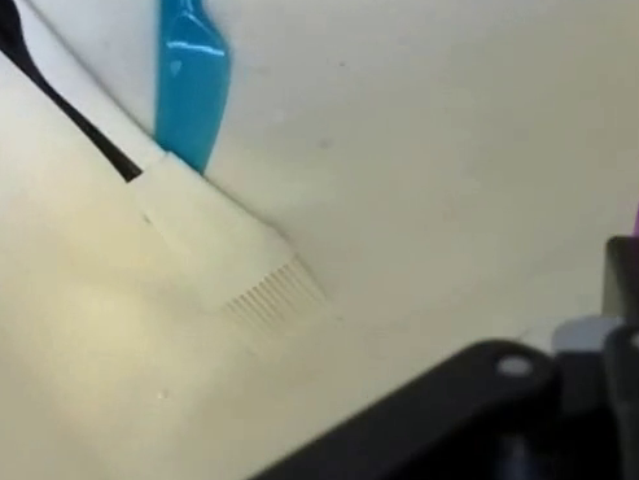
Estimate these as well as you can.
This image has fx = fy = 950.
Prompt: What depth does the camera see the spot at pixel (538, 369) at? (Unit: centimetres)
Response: about 11.7 centimetres

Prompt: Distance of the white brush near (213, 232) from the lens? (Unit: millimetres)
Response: about 351 millimetres

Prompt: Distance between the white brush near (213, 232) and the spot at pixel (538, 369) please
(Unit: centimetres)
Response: about 24.3 centimetres

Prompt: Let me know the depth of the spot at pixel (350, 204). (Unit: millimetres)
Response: about 353 millimetres

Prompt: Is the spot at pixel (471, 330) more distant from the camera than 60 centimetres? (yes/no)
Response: no

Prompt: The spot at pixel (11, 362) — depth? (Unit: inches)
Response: about 14.6 inches

